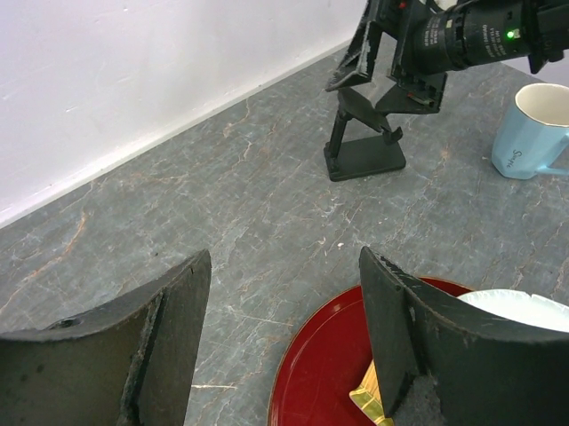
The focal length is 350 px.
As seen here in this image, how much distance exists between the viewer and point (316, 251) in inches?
17.95

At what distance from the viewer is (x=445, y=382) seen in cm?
6.9

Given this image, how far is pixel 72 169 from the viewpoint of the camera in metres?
0.570

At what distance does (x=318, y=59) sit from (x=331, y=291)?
504 mm

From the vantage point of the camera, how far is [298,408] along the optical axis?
0.345 metres

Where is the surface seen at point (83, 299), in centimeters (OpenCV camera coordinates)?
(-26.6, 11.0, 44.5)

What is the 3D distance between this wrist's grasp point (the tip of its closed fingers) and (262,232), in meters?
0.333

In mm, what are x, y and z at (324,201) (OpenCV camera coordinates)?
(51, -18, 500)

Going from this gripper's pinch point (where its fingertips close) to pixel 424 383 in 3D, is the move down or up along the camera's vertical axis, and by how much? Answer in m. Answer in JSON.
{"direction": "down", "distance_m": 0.020}

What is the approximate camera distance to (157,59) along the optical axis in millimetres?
545

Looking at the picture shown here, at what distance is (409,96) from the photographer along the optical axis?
1.272ft

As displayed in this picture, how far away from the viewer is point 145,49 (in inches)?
20.70

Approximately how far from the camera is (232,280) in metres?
0.442

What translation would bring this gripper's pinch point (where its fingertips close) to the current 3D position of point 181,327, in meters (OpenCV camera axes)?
(-0.032, 0.017, -0.041)

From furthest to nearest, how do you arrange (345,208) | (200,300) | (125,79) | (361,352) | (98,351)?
1. (125,79)
2. (345,208)
3. (361,352)
4. (200,300)
5. (98,351)

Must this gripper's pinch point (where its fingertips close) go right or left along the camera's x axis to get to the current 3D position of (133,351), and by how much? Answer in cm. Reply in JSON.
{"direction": "left", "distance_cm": 3.2}

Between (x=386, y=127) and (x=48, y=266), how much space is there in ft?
1.648

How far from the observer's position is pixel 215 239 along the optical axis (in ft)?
1.577

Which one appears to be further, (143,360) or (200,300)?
(200,300)

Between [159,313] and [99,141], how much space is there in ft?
1.885

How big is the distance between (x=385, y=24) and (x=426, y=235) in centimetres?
25.8

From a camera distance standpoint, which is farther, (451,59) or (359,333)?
(359,333)

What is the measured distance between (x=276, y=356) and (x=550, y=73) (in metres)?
0.673

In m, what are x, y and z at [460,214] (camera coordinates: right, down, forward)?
(0.231, 0.000, 0.470)

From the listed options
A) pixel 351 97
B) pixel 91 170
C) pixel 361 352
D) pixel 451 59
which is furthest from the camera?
pixel 91 170

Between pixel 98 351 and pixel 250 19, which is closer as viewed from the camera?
pixel 98 351

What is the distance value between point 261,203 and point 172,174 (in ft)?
0.537
